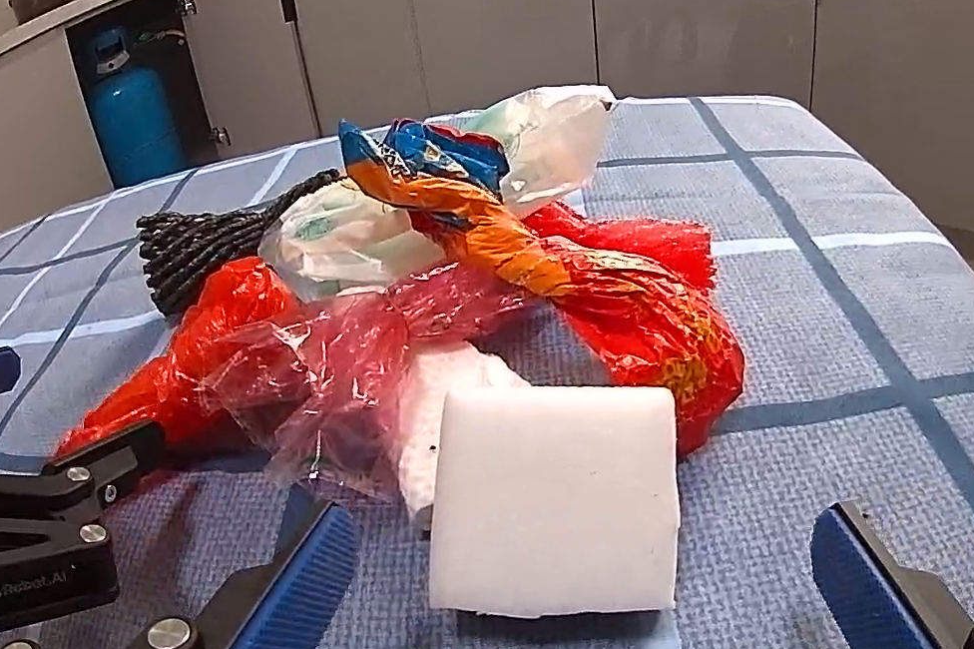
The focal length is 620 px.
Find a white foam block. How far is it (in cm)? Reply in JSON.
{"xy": [554, 481], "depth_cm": 13.6}
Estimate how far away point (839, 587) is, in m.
0.10
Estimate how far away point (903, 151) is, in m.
1.02
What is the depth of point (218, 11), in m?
1.34
